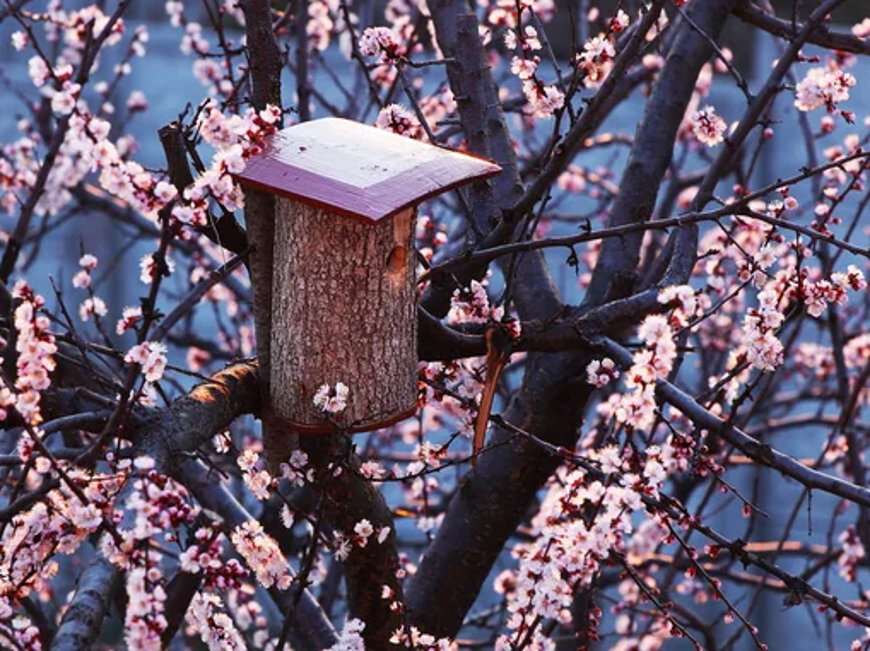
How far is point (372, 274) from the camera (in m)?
6.15
